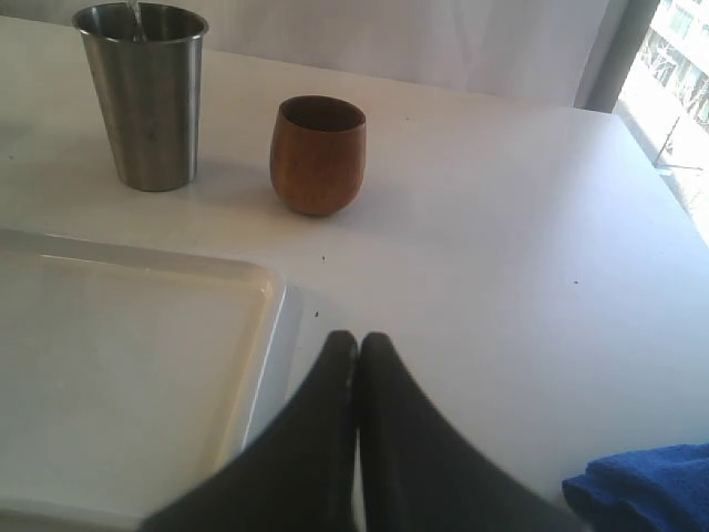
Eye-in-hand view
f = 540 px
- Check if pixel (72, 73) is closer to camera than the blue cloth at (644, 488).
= Nope
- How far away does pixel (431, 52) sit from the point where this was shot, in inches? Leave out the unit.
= 29.0
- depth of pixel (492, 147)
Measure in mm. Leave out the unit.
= 589
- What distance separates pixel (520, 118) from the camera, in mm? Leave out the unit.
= 671
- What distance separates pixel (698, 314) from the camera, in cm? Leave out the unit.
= 39.4
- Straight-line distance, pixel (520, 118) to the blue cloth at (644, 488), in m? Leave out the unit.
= 0.508
